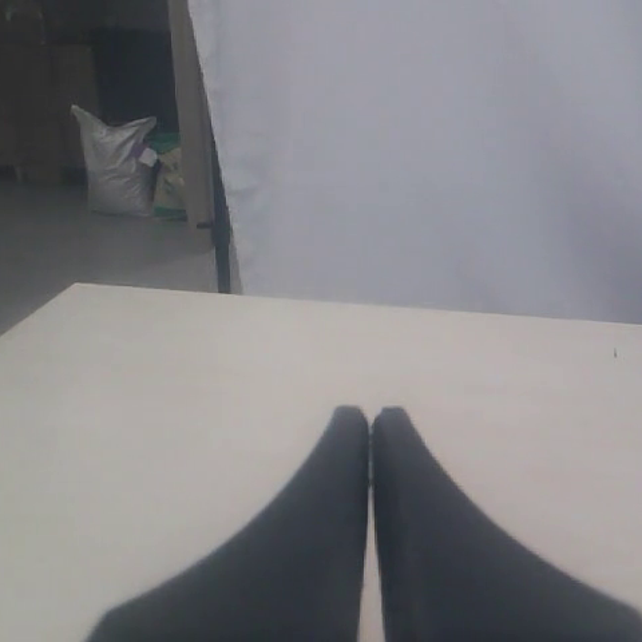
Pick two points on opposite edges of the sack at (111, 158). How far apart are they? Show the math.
Physical span ≈ 39.2 cm
Opposite edges: (108, 213), (114, 128)
Apparent span = sqrt((114 - 108)^2 + (213 - 128)^2) = 85 px
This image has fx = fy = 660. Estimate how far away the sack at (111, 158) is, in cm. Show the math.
Distance from the camera = focal length * physical span / apparent span = 660 * 39.2 / 85 = 304.4 cm
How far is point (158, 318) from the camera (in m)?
0.645
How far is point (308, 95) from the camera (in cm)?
81.5
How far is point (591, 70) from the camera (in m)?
0.776
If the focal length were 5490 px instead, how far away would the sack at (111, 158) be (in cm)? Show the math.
Distance from the camera = focal length * physical span / apparent span = 5490 * 39.2 / 85 = 2531.9 cm
